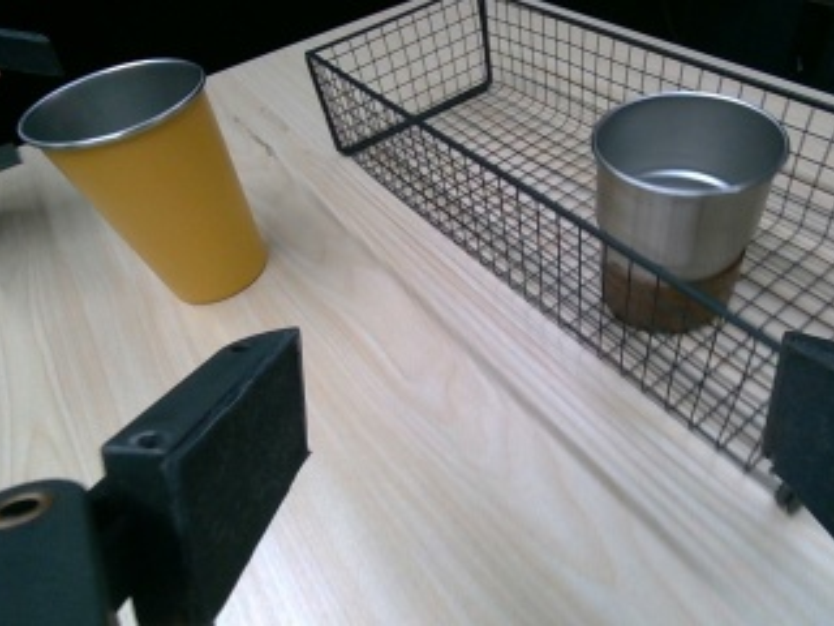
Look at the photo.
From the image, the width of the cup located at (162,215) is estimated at 7 centimeters.
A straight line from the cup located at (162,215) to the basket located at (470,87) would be 28 centimeters long.
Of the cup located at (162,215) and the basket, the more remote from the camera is the basket.
